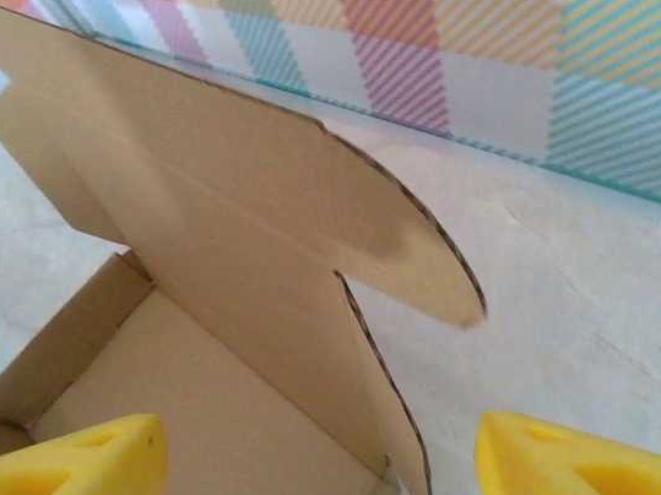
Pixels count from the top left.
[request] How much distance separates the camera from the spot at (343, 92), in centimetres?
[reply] 48.9
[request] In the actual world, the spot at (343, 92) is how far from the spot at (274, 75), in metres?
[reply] 0.104
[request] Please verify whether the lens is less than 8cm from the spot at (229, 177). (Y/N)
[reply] N.
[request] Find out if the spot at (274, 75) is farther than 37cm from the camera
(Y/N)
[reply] Y.
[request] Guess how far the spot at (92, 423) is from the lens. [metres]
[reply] 0.378
